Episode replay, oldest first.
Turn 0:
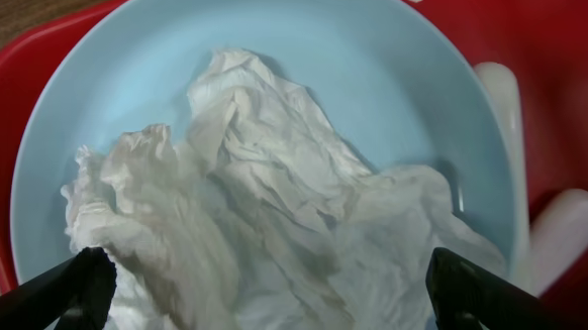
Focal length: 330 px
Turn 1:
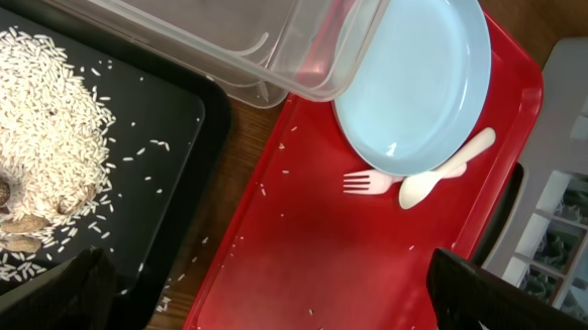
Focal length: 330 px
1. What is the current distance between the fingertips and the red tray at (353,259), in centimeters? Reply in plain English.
roughly 26.3 cm
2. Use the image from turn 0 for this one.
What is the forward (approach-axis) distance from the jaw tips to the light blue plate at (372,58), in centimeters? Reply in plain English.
The light blue plate at (372,58): 6.8 cm.
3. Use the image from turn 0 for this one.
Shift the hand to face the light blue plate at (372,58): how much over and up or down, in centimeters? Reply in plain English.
Roughly 4.3 cm right and 4.6 cm up.
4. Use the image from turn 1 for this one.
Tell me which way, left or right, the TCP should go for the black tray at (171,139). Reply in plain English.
Left.
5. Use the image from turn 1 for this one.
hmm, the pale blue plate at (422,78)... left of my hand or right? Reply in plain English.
It's right for the pale blue plate at (422,78).
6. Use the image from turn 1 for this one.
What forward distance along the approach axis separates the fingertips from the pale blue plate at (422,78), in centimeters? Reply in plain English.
It's 24.7 cm.
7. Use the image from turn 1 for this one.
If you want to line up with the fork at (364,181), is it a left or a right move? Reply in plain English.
The fork at (364,181)? right.
